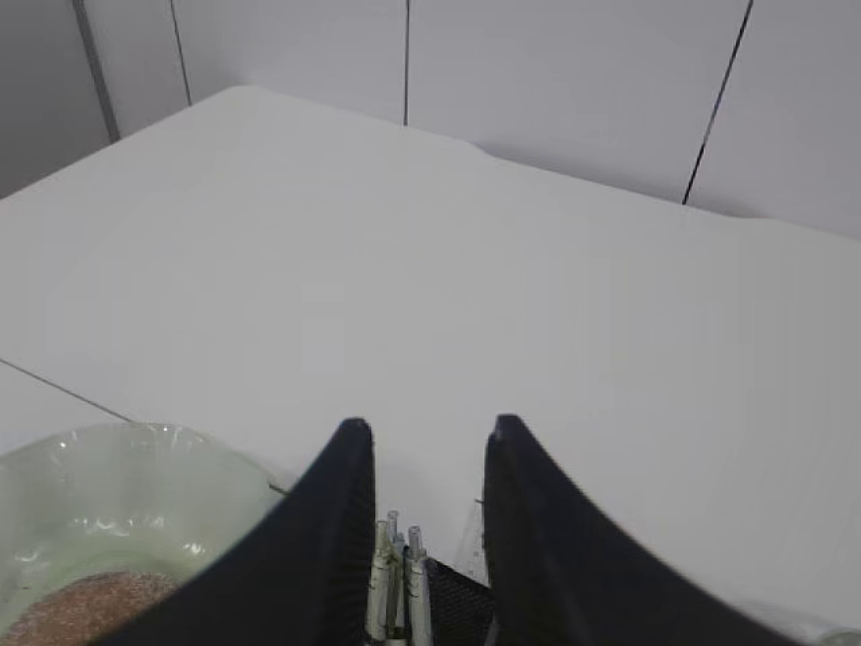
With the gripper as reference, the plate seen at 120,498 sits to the left.
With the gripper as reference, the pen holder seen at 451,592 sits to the right.
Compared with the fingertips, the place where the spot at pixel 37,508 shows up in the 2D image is lower.
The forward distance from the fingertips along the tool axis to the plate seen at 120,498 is 25.5 centimeters.
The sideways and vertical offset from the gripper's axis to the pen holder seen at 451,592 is 1.4 centimeters right and 19.0 centimeters down.
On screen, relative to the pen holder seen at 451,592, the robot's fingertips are higher.
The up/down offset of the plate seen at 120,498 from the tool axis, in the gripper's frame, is 23.3 centimeters down.
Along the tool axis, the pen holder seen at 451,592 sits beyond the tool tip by 13.3 centimeters.
